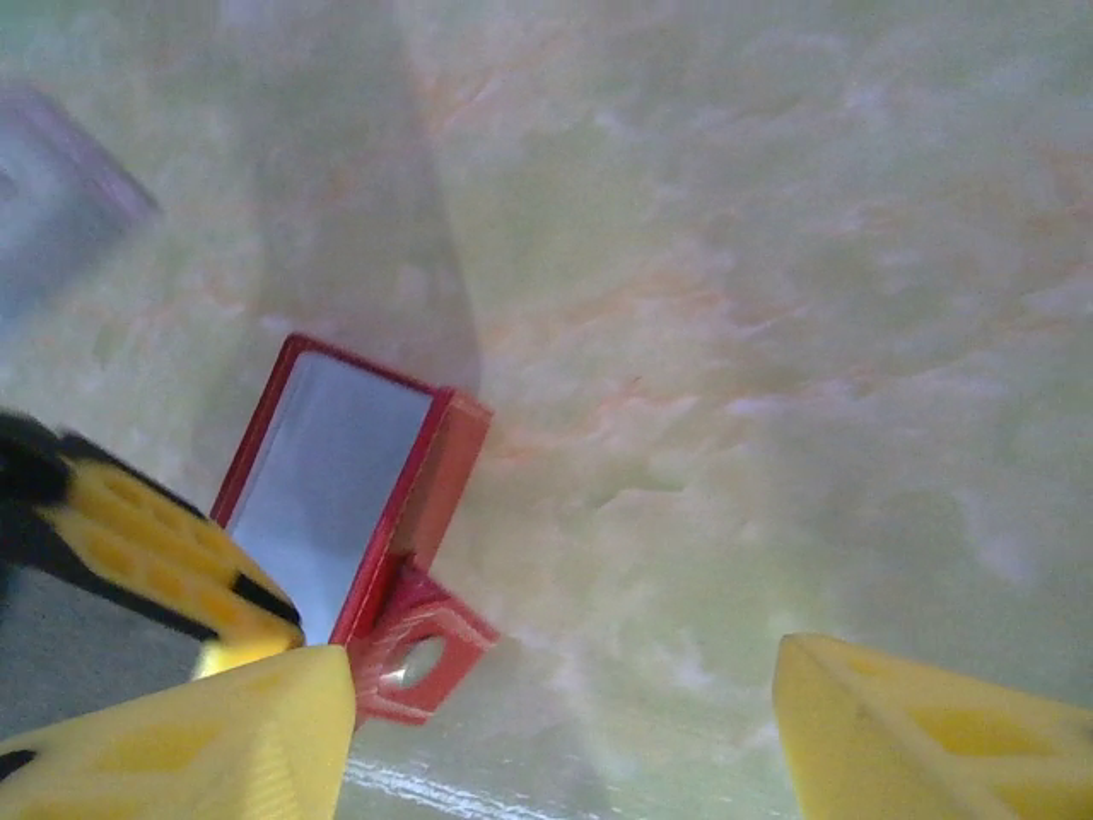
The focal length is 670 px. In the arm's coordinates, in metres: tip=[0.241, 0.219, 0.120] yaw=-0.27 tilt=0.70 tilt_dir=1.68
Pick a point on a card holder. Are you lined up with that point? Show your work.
Card holder: at (342, 477)
Spot straight below the gripper: (675, 606)
Offset right in the image ≈ -0.104 m
Offset up in the image ≈ 0.043 m
Image right, in the arm's axes = (cos(yaw), sin(yaw)) = (cos(-0.27), sin(-0.27)) = (0.964, -0.267)
Image up, in the arm's axes = (-sin(yaw), cos(yaw)) = (0.267, 0.964)
Move = offset right · image right + offset up · image up = -0.104 · (0.964, -0.267) + 0.043 · (0.267, 0.964) = (-0.089, 0.069) m
New position = tip + move = (0.241, 0.219) + (-0.089, 0.069) = (0.152, 0.288) m
Length of the move = √((-0.089)² + 0.069²) = 0.113 m
Lined up (within 0.02 m)? 0.113 ≥ 0.02, so no
